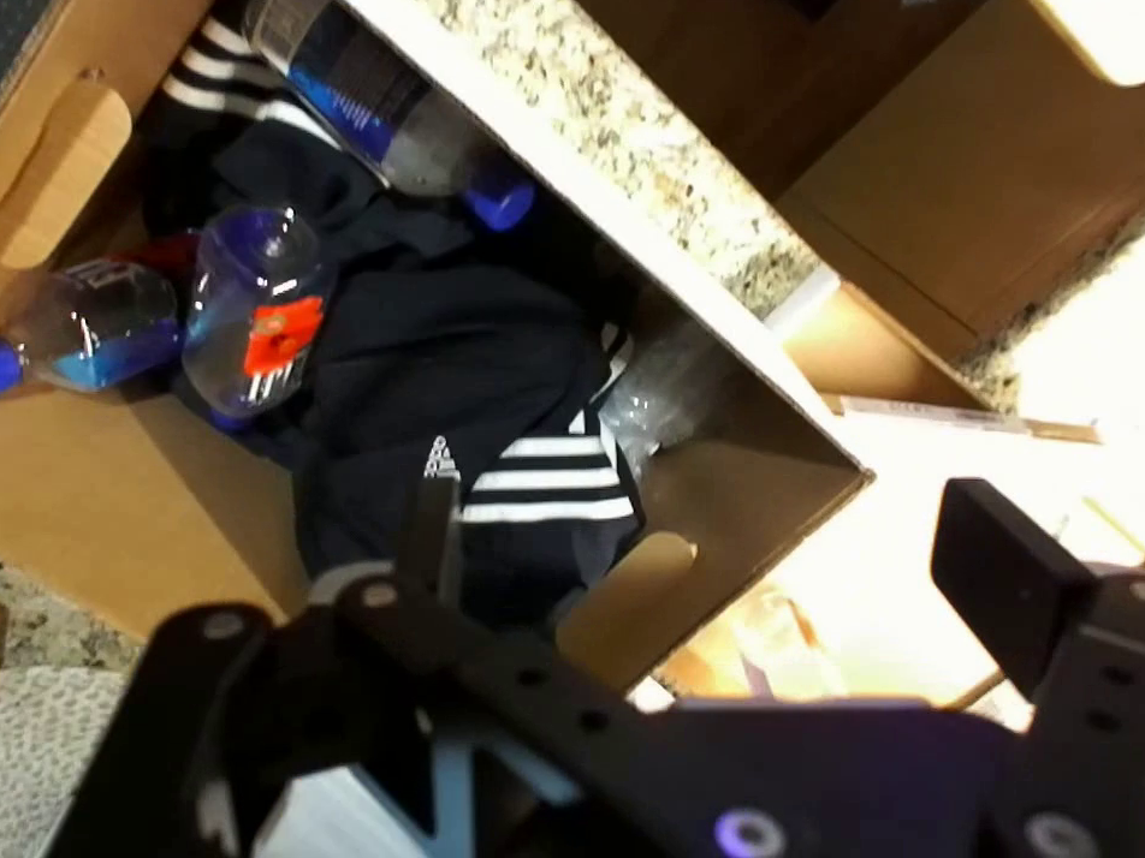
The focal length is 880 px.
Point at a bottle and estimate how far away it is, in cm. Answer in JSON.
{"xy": [262, 285], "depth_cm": 46.1}
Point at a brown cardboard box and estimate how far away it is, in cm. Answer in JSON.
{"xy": [107, 493], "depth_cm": 51.4}
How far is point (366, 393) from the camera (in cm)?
53.8
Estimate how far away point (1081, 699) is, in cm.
8.9
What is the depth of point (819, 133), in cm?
142.6
